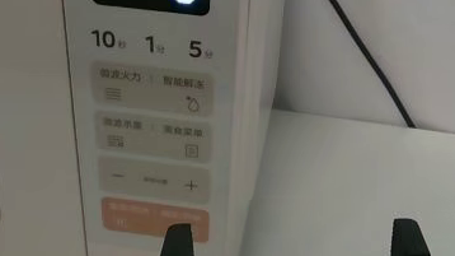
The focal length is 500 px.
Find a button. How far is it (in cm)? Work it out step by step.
Position in the image: (132, 176)
Edge pixels: (99, 172), (210, 187)
Size in the image = √((210 - 99)² + (187 - 172)²) = 112 px
Actual size ≈ 5.9 cm
Depth = focal length × actual size / size in the image = 500 × 5.9 / 112 = 26.3 cm
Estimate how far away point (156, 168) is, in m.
0.259
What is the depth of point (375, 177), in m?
0.480
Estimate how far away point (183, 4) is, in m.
0.220
